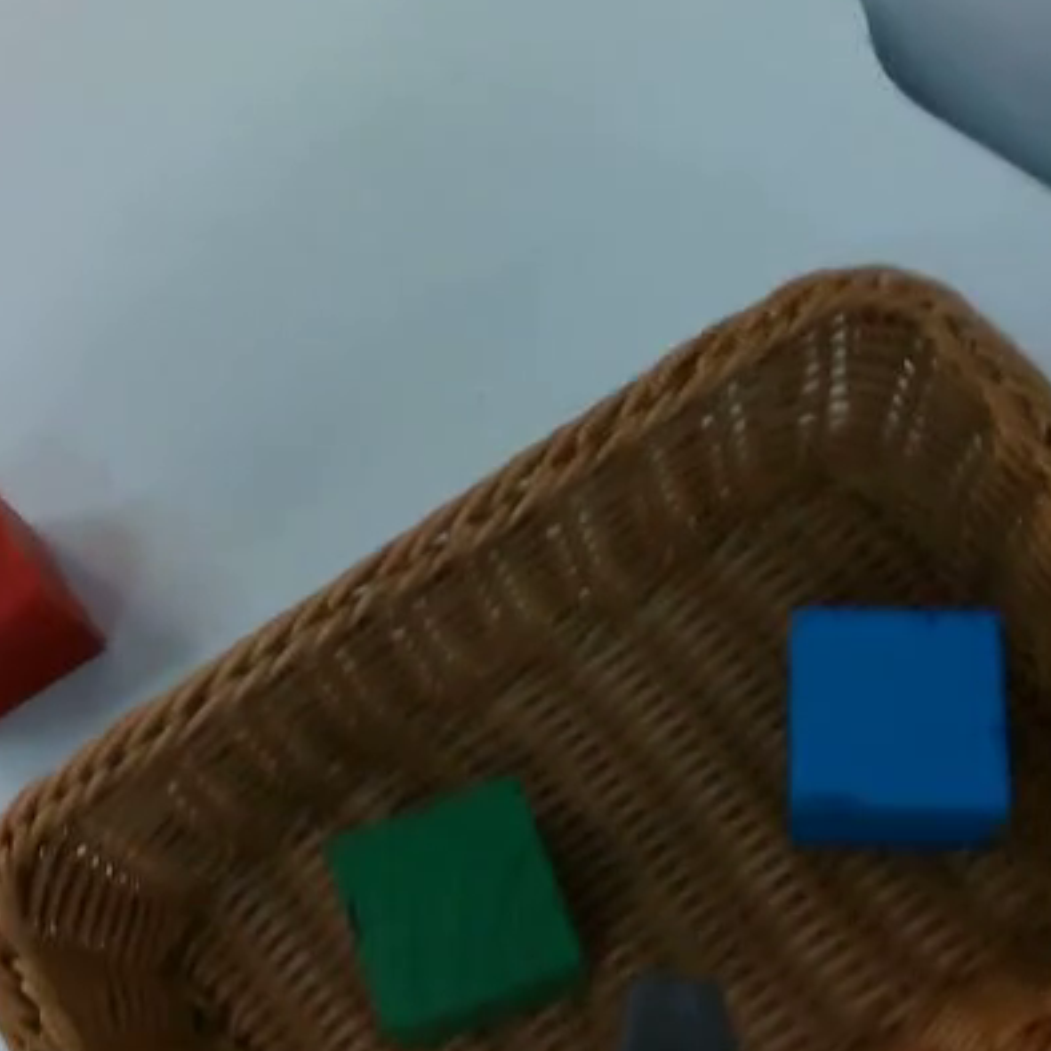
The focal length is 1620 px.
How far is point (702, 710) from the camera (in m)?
0.441
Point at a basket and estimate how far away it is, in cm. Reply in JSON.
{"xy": [572, 633], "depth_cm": 44.8}
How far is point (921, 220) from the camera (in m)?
0.493
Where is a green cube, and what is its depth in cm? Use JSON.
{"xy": [449, 886], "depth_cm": 37.8}
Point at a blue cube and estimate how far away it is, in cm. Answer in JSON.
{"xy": [900, 716], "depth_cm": 38.2}
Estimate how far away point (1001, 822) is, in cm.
38.3
